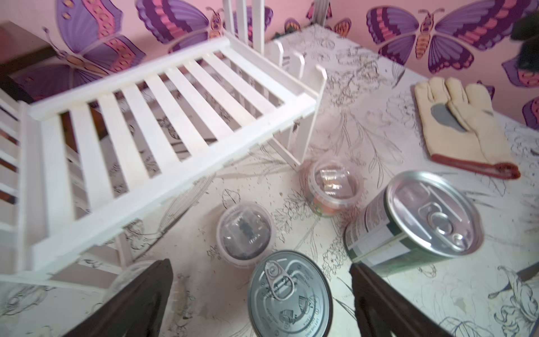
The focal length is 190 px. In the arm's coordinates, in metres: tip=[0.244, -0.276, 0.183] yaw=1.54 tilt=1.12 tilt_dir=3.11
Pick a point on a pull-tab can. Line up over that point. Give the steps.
Pull-tab can: pixel (289, 295)
Spot straight below the gripper: (262, 292)
Offset right in the picture ~ 0.023 m
Offset up in the picture ~ -0.002 m
Picture right, in the arm's axes = (cos(yaw), sin(yaw)) = (cos(1.54), sin(1.54)) = (0.031, 1.000)
Picture up, in the arm's axes = (-sin(yaw), cos(yaw)) = (-1.000, 0.031)
Move = offset right * picture right + offset up * picture up = 0.023 * (0.031, 1.000) + (-0.002) * (-1.000, 0.031) = (0.003, 0.023) m
New position = tip + move = (0.244, -0.276) + (0.003, 0.023) = (0.247, -0.253) m
Length of the move = sqrt(0.003**2 + 0.023**2) = 0.023 m
Lined up to begin with (within 0.02 m)? 0.023 >= 0.02, so no
